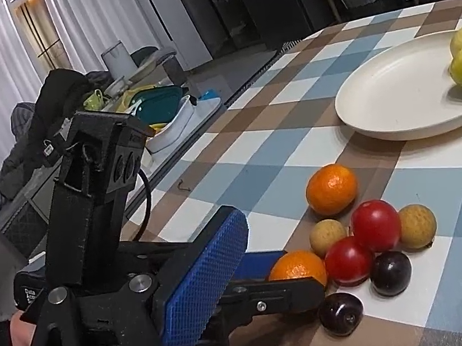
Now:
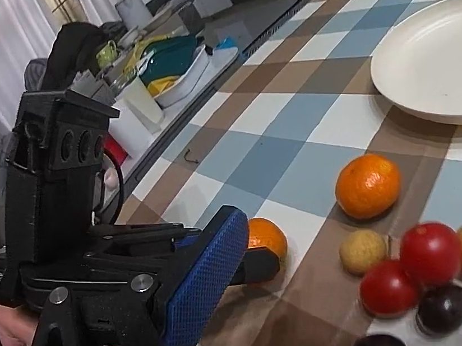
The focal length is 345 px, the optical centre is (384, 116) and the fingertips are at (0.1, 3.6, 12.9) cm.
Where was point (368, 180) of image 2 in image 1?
[330, 181]
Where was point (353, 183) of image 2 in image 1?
[319, 185]
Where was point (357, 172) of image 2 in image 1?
[322, 176]
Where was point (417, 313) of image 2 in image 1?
[370, 277]
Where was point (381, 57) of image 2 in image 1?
[344, 94]
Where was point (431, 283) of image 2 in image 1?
[378, 249]
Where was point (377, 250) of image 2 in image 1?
[338, 233]
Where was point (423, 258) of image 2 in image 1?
[369, 227]
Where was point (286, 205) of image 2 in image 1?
[267, 214]
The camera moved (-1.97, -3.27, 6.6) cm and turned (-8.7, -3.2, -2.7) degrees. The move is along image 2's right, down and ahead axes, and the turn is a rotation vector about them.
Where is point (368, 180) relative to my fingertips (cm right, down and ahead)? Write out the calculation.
Same point in image 1: (330, 181)
Lens distortion: small
With the camera's turn undone = (330, 181) rotated by (8.7, 3.2, 2.7) degrees = (349, 126)
Parallax in y = 126 - 180 = -54 px
Pixels from centre = 126 - 116 = 10 px
Depth = (focal length × move down - pixels from centre × move ahead) / parallax = (345 × (-3.27) - 10 × 6.6) / (-54) = (-1128.15 - 66) / (-54) = -1194.15 / (-54) = 22.1 cm
Right of the camera = (x - centre x) × depth / focal length = (368 - 384) × 22.1 / 345 = -1.0 cm
Down from the camera = (y - centre y) × depth / focal length = (180 - 116) × 22.1 / 345 = 4.1 cm
From the fingertips = (right, down, depth) - fingertips = (-1.0, 4.1, 22.1) - (0.1, 3.6, 12.9) = (-1.1, 0.5, 9.2) cm
Between the fingers? no
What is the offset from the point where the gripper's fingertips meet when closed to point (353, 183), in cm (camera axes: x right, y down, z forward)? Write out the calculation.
Same point in image 1: (319, 185)
Lens distortion: small
With the camera's turn undone = (319, 185) rotated by (8.7, 3.2, 2.7) degrees = (338, 129)
Parallax in y = 129 - 183 = -54 px
Pixels from centre = 129 - 116 = 13 px
Depth = (focal length × move down - pixels from centre × move ahead) / parallax = (345 × (-3.27) - 13 × 6.6) / (-54) = (-1128.15 - 85.8) / (-54) = -1213.95 / (-54) = 22.5 cm
Right of the camera = (x - centre x) × depth / focal length = (353 - 384) × 22.5 / 345 = -2.0 cm
Down from the camera = (y - centre y) × depth / focal length = (183 - 116) × 22.5 / 345 = 4.4 cm
From the fingertips = (right, down, depth) - fingertips = (-2.0, 4.4, 22.5) - (0.1, 3.6, 12.9) = (-2.1, 0.8, 9.6) cm
Between the fingers? no
